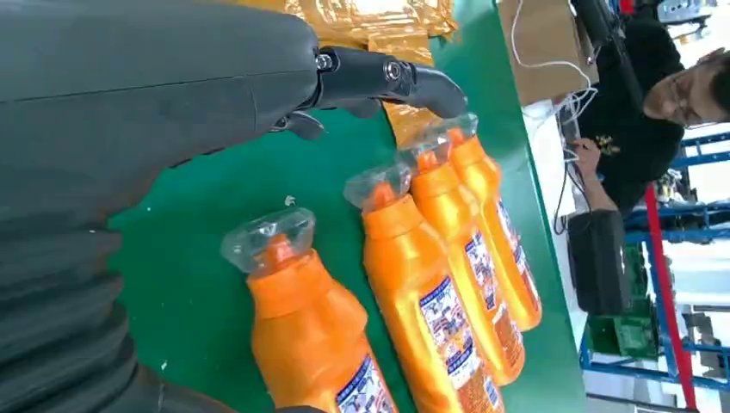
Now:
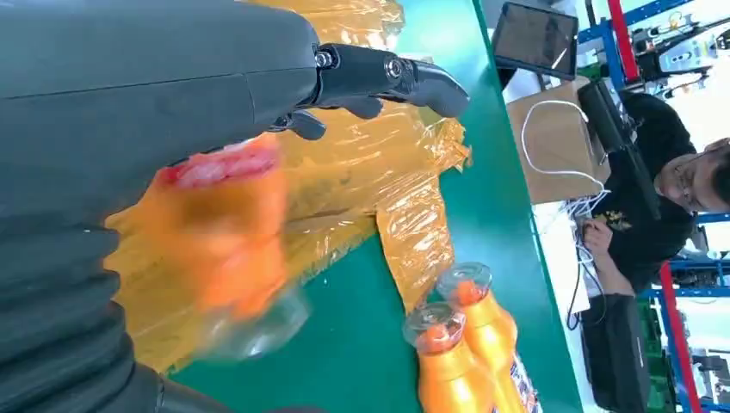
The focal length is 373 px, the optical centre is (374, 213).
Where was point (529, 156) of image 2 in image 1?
[519, 54]
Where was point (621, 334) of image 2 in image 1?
[605, 240]
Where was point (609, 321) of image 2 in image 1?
[594, 226]
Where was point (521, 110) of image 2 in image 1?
[511, 7]
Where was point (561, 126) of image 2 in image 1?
[550, 21]
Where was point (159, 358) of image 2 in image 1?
hidden
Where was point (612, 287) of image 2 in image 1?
[598, 205]
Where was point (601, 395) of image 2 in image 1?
[584, 298]
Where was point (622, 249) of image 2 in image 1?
[610, 171]
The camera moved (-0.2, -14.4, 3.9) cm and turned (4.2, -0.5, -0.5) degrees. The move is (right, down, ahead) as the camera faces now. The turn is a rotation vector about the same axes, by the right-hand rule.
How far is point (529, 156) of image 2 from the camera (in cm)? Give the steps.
Same point in image 1: (519, 54)
Lens distortion: small
Without the rotation = (519, 54) rotated by (-4.2, 0.5, 0.5) degrees = (520, 86)
Shift in y = 86 - 156 = -70 px
Pixels from centre = 86 - 213 = -127 px
Depth = (focal length * move down - pixels from centre * move ahead) / shift = (373 * (-14.4) - (-127) * 3.9) / (-70) = (-5371.2 - (-495.3)) / (-70) = -4875.9 / (-70) = 69.7 cm
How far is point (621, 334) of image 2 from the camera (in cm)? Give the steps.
Same point in image 1: (605, 240)
Lens distortion: small
Without the rotation = (605, 240) rotated by (-4.2, 0.5, 0.5) degrees = (611, 270)
Shift in y = 270 - 334 = -64 px
Pixels from centre = 270 - 213 = 57 px
Depth = (focal length * move down - pixels from centre * move ahead) / shift = (373 * (-14.4) - 57 * 3.9) / (-64) = (-5371.2 - 222.3) / (-64) = -5593.5 / (-64) = 87.4 cm
